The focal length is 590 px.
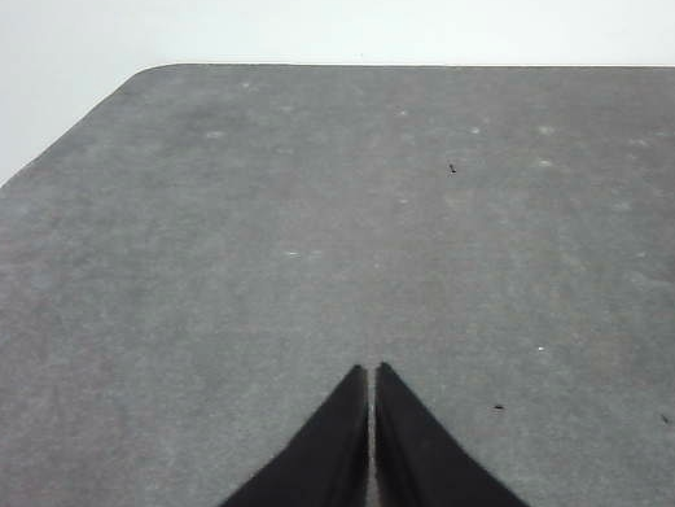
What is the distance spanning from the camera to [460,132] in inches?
20.49

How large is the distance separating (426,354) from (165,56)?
53.9 cm

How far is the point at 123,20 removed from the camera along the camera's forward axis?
667mm

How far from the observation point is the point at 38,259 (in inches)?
14.63

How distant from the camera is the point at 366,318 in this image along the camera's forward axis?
1.039 ft

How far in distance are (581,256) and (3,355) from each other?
0.324m

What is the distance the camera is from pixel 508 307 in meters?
0.320

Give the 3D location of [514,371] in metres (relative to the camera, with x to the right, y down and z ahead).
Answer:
(0.086, 0.057, 0.281)

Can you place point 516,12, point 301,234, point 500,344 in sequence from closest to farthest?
1. point 500,344
2. point 301,234
3. point 516,12

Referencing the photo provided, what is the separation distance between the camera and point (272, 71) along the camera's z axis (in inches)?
26.71

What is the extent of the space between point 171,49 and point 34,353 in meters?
0.474

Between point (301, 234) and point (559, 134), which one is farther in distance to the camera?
point (559, 134)

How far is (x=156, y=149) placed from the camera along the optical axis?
0.503 meters

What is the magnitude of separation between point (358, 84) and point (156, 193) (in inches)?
11.36

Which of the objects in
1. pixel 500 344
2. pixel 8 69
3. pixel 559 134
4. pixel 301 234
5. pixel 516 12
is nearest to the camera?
pixel 500 344

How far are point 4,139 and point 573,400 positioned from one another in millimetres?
738

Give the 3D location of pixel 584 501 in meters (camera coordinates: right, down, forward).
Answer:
(0.095, 0.096, 0.225)

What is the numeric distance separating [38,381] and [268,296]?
0.118m

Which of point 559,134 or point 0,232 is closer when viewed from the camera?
point 0,232

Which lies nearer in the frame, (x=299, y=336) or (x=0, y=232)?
(x=299, y=336)

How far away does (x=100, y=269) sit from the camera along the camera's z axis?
1.187 ft

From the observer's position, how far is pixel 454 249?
368 millimetres

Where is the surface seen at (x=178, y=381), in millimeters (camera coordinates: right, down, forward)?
(-75, 60, 284)
